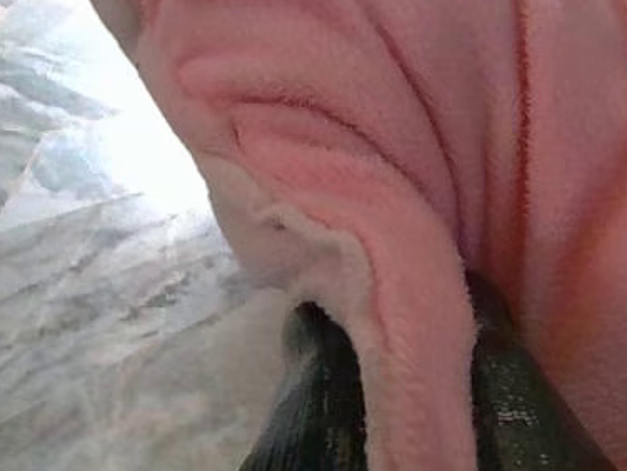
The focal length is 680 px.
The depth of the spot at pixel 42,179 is 128 centimetres.
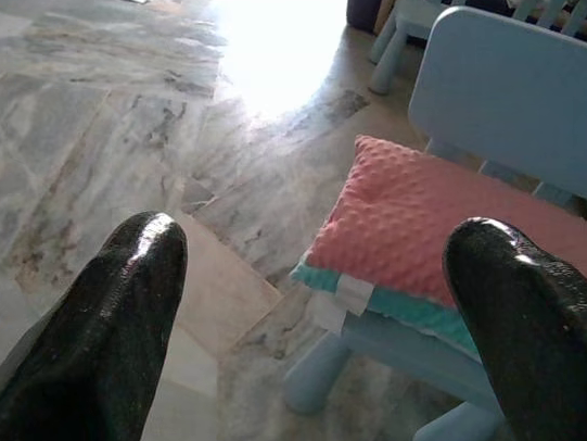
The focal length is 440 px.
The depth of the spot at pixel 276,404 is 85 centimetres.
